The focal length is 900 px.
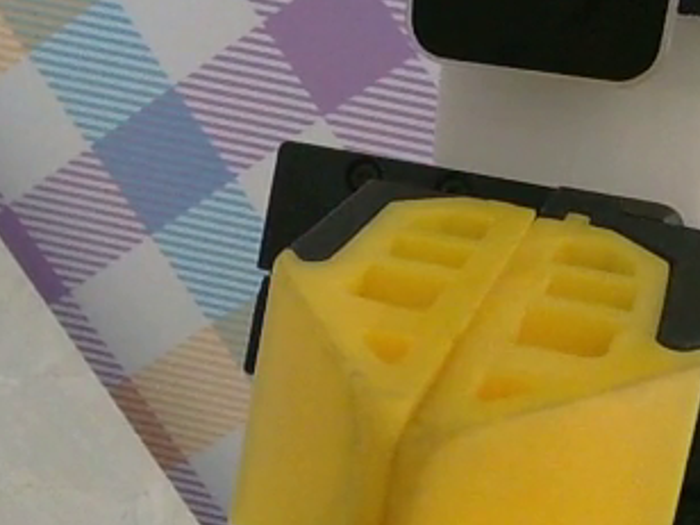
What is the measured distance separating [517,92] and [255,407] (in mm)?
83

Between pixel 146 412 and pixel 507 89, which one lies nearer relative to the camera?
pixel 507 89

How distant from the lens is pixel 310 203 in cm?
15.8

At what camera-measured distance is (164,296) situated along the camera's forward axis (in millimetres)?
766

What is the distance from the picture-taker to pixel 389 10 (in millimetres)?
712

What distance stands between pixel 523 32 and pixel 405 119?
58.4 centimetres

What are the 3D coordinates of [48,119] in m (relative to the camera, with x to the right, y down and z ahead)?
(-0.249, -0.118, 0.758)

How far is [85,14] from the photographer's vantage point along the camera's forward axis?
74.3cm

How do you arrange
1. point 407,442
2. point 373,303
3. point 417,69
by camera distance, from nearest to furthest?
1. point 407,442
2. point 373,303
3. point 417,69

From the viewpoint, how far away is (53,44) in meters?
0.749

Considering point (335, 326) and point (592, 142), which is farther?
point (592, 142)

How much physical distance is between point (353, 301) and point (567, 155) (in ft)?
0.252

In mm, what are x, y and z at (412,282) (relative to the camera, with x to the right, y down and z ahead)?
(7, 2, 102)

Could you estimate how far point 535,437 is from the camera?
0.258 ft

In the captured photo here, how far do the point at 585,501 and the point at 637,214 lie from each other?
0.060 metres

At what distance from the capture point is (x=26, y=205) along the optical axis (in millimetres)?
769

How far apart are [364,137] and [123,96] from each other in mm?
201

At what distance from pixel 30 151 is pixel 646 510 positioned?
74.8 centimetres

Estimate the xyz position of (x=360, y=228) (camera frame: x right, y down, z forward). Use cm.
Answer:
(0.1, -0.4, 11.5)

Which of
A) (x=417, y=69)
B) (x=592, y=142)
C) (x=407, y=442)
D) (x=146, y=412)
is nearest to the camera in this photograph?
(x=407, y=442)

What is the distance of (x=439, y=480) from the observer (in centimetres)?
7.4

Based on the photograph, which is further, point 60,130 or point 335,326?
point 60,130

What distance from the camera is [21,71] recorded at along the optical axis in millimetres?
755
